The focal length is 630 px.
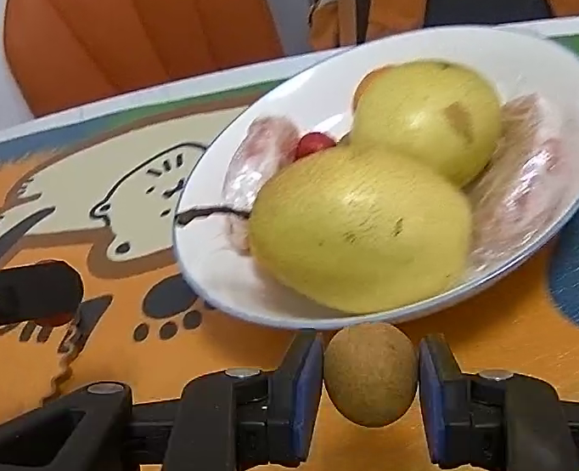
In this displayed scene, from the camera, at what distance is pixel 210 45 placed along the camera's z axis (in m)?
1.076

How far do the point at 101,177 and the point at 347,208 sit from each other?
0.318m

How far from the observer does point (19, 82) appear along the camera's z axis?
42.16 inches

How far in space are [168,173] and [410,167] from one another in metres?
0.252

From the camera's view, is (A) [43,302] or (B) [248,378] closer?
(B) [248,378]

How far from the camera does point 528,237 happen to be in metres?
0.224

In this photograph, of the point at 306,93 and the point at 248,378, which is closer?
the point at 248,378

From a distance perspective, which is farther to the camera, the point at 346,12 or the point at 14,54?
the point at 14,54

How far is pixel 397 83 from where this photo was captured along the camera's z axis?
26.6cm

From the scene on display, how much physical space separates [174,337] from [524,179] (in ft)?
0.600

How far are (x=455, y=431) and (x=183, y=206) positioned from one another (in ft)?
0.790

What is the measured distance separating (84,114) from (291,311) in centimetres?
45.1

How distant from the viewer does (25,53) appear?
3.425 feet

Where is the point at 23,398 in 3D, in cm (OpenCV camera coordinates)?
(-15.1, 9.2, 32.6)

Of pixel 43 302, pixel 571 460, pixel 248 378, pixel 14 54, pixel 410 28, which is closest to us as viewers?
pixel 571 460

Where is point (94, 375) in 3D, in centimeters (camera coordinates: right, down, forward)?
(-10.3, 7.3, 31.5)

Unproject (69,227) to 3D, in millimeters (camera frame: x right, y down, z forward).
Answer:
(-162, -4, 444)

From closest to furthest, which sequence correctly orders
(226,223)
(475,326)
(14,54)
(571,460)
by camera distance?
(571,460) < (475,326) < (226,223) < (14,54)

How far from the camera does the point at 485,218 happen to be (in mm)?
239

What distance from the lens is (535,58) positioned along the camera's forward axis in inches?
11.55

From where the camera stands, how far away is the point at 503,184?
244 millimetres

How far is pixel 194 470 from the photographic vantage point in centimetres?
7.2

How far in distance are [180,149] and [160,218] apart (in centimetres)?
8.0
